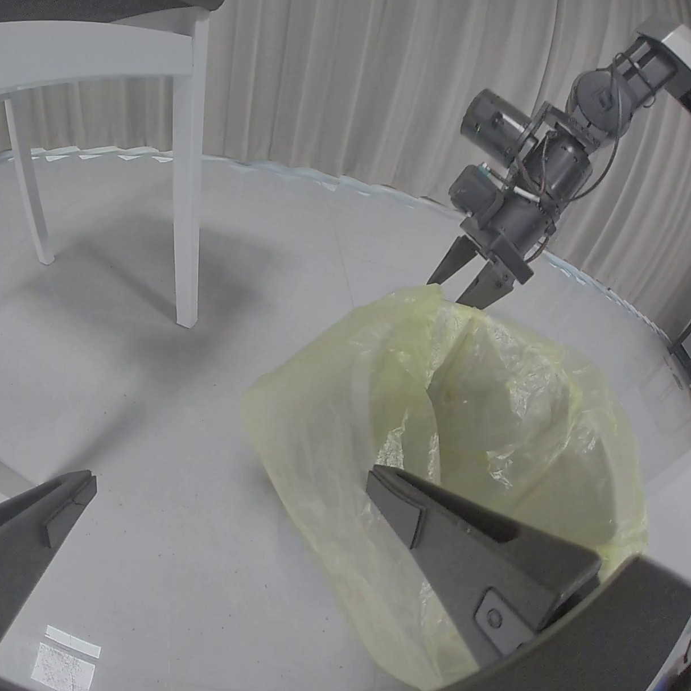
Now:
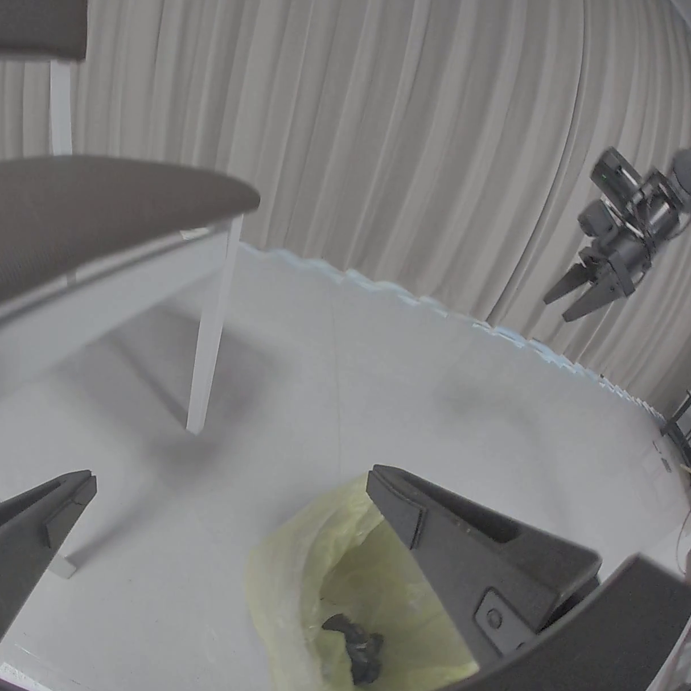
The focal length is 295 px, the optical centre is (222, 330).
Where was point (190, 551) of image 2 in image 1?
[196, 461]
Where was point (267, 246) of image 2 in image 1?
[249, 159]
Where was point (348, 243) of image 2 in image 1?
[338, 147]
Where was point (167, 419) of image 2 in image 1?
[154, 317]
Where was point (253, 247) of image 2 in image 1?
[234, 162]
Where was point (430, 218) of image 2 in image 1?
[421, 115]
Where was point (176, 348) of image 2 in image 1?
[159, 250]
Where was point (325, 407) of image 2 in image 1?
[335, 294]
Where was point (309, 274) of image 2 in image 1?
[299, 181]
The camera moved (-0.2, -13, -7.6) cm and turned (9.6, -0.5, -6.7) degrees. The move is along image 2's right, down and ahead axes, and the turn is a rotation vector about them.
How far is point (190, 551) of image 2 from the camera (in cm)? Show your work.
Same point in image 1: (196, 461)
Lens distortion: too large to triangulate
Estimated depth ≈ 38.3 cm
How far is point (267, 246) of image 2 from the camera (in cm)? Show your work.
Same point in image 1: (249, 159)
Lens distortion: too large to triangulate
Estimated depth ≈ 136.8 cm
